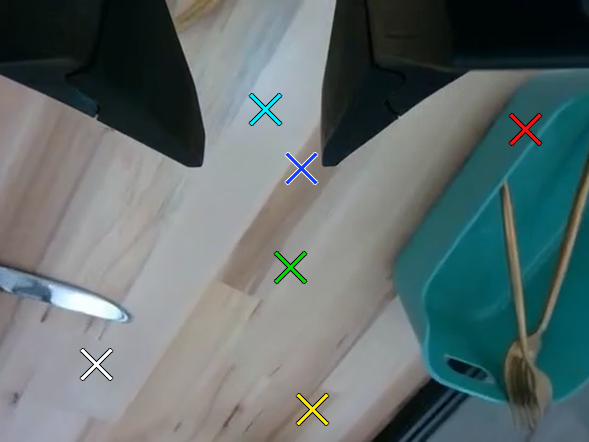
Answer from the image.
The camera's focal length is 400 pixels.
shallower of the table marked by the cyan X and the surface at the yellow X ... the table marked by the cyan X
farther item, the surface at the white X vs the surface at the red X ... the surface at the white X
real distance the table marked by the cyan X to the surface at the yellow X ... 26 centimetres
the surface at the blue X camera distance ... 25 centimetres
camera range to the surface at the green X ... 28 centimetres
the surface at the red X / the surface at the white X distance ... 31 centimetres
